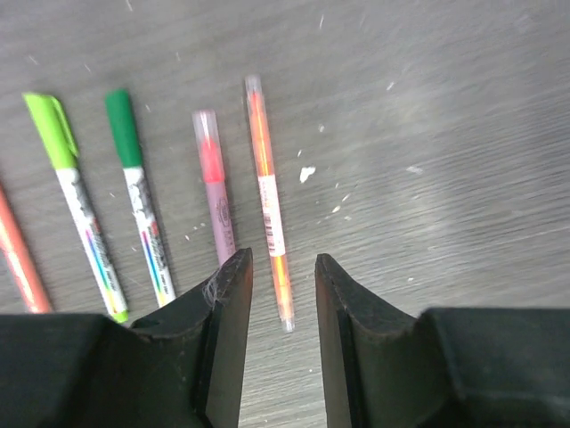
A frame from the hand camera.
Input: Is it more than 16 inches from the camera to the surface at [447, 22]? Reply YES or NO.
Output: NO
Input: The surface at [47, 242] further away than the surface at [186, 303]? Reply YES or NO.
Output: YES
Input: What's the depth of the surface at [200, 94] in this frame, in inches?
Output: 7.7 inches
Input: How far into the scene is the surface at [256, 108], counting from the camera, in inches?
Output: 7.6 inches
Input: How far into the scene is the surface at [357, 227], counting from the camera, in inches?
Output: 8.5 inches
